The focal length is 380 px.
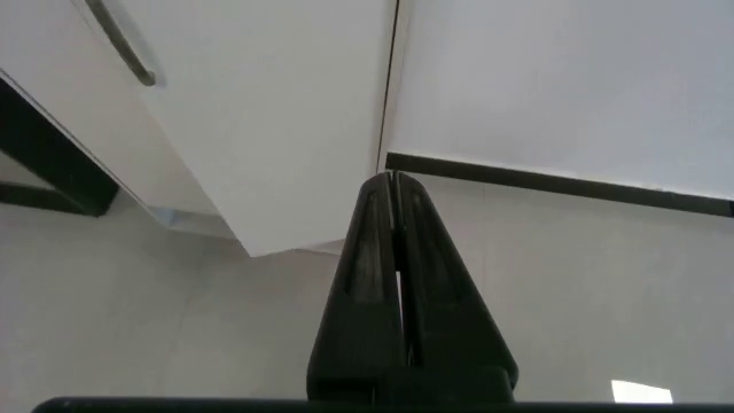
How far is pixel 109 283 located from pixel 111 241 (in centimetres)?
12.7

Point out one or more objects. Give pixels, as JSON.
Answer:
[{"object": "ajar door", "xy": [264, 115]}]

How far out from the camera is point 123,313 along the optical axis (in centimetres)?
100.2

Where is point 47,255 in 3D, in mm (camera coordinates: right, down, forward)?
(-910, 141, 1069)

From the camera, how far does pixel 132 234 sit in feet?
3.59

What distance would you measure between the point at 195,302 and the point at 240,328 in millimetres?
148

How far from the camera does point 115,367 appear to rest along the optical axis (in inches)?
37.17

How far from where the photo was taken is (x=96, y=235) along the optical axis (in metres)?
1.09

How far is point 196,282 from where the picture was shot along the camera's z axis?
1.04 meters

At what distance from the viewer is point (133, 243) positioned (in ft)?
3.56

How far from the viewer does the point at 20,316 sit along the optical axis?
39.34 inches

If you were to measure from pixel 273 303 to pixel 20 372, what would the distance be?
2.112ft

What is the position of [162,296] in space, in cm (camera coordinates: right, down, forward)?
(-55.3, 24.7, 102.1)

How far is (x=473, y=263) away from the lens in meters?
1.05

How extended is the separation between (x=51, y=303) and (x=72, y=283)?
68 mm
